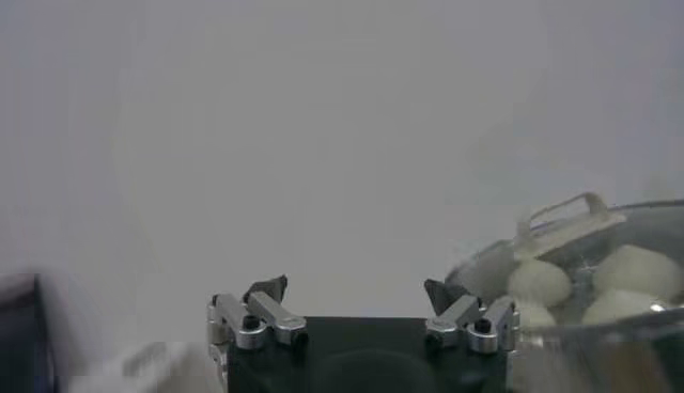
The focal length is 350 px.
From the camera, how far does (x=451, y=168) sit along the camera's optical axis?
658 mm

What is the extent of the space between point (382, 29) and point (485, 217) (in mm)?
394

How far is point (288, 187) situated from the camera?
65.9 centimetres

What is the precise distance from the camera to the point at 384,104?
63.9 cm

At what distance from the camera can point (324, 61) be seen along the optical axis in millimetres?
630

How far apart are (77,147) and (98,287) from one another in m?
0.28

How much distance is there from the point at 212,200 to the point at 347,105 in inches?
12.36

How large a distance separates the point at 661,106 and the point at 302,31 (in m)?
0.65

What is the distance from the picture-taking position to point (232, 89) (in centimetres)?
64.4

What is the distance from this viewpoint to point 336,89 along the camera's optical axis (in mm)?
638

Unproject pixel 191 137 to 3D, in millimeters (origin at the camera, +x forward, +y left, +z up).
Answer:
(660, 286, 114)

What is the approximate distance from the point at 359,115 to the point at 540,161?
1.146 feet

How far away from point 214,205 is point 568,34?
0.72 meters

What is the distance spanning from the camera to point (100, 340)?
28.60 inches

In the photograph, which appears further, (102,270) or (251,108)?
(102,270)

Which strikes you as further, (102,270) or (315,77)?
(102,270)

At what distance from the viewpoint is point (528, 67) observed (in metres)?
0.64

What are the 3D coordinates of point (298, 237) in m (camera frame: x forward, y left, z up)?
(0.670, 0.086, -0.075)

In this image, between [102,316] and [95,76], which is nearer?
[95,76]

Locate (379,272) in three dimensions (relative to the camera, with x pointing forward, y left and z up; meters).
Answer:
(0.669, -0.069, -0.142)

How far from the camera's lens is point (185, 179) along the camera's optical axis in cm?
67.1
